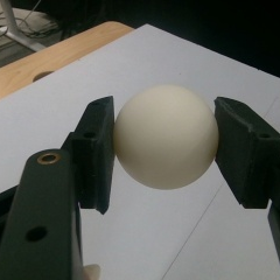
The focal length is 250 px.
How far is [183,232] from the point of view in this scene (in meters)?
0.237

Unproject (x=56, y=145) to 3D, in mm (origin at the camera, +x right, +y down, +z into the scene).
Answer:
(-98, 6, 300)

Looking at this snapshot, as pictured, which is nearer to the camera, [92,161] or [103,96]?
[92,161]

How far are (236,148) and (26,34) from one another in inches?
83.48

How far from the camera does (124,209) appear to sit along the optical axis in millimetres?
250

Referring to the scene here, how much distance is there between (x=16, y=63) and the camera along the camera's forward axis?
0.452m

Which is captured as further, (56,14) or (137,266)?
(56,14)

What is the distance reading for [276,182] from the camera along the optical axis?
0.256 feet

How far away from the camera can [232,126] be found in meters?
0.094

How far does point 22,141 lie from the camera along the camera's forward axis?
0.987 ft

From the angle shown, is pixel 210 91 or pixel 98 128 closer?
pixel 98 128

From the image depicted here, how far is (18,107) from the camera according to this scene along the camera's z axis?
13.45 inches

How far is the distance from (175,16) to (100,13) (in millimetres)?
450

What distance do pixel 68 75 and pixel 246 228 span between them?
0.328 metres

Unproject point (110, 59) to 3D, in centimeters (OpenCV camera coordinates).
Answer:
(-5.1, -14.1, 44.1)

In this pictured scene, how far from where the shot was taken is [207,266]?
0.714 feet

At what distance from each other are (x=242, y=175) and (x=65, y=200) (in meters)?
0.059

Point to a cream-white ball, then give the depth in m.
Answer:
(166, 137), 0.095 m
